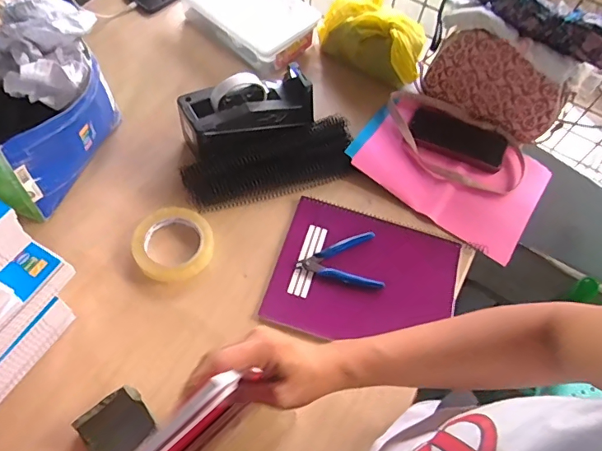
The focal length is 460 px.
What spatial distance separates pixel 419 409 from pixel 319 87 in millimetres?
602

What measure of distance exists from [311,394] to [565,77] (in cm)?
63.2

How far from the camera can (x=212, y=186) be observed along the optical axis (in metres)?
0.693

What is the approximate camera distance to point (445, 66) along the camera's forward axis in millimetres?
777

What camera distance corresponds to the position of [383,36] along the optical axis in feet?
2.599

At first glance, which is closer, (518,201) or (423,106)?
(518,201)

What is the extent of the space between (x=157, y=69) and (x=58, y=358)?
1.685 ft

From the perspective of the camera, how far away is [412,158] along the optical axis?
30.45 inches

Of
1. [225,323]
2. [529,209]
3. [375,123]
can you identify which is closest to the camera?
[225,323]

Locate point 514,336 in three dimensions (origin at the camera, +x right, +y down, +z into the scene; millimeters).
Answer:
(179, 93, 386)

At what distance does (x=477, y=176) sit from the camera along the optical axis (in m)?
0.765

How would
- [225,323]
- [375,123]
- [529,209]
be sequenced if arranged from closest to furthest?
[225,323] → [529,209] → [375,123]

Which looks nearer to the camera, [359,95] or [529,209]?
[529,209]

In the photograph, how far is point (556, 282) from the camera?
3.814ft

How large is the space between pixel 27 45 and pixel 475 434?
674mm

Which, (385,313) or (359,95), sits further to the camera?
(359,95)

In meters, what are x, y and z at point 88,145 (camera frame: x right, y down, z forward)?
(-0.303, -0.114, 0.663)

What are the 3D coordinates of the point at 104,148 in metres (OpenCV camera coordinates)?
(-0.317, -0.124, 0.749)

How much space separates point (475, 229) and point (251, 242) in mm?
345

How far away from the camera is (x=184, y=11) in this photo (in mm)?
907

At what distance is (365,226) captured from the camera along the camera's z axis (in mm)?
688

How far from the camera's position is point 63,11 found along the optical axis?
61.2 cm

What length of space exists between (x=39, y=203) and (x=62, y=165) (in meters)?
0.059
